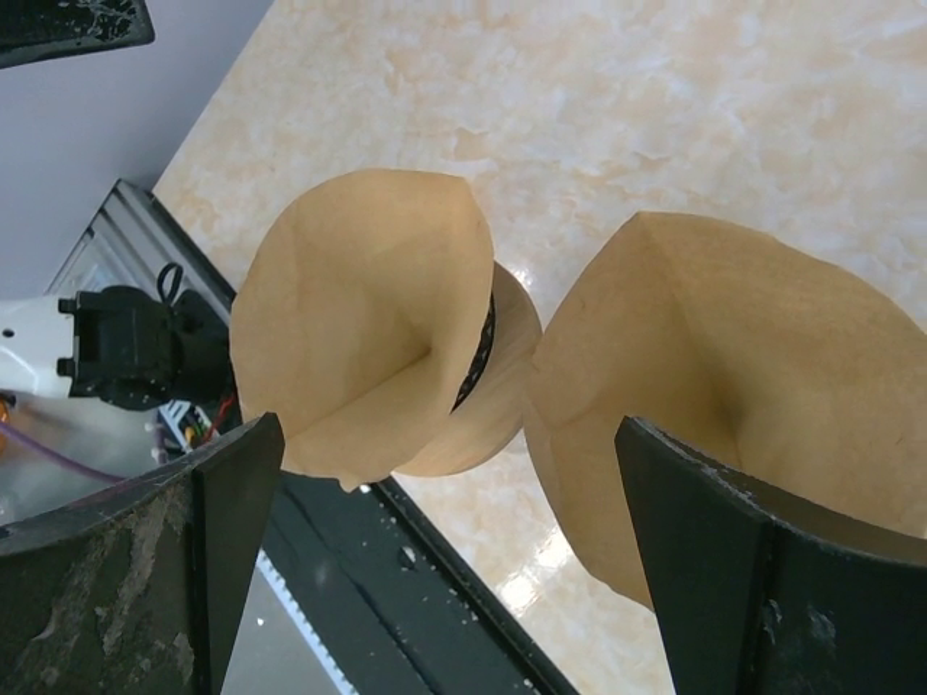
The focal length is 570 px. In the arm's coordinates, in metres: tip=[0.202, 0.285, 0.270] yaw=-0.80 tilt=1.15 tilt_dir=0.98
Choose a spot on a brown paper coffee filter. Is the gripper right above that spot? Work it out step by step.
Brown paper coffee filter: at (358, 312)
Going straight down, the gripper lands at: (618, 462)
Offset right in the image ≈ -0.071 m
Offset up in the image ≈ 0.056 m
Image right, in the arm's axes = (cos(yaw), sin(yaw)) = (cos(-0.80), sin(-0.80)) = (0.697, -0.717)
Image up, in the arm's axes = (-sin(yaw), cos(yaw)) = (0.717, 0.697)
Move = offset right × image right + offset up × image up = -0.071 × (0.697, -0.717) + 0.056 × (0.717, 0.697) = (-0.009, 0.090) m
New position = tip + move = (0.202, 0.285) + (-0.009, 0.090) = (0.193, 0.375) m
Length of the move = √((-0.009)² + 0.090²) = 0.090 m
Lined up (within 0.02 m)? 0.090 ≥ 0.02, so no
